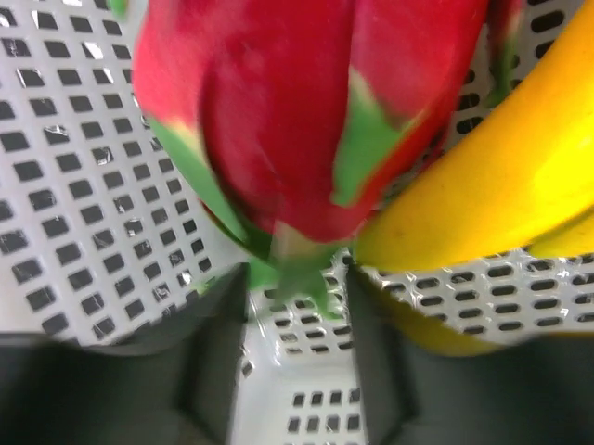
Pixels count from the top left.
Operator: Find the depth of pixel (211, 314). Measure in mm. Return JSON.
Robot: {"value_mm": 92}
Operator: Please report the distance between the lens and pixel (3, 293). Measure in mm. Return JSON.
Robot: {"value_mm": 112}
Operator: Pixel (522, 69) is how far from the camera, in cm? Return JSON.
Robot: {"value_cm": 14.0}
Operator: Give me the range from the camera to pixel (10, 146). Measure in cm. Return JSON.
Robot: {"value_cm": 11.9}
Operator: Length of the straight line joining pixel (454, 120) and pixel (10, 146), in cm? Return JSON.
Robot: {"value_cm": 16.5}
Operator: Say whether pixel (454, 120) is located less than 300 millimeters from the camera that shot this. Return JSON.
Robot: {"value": true}
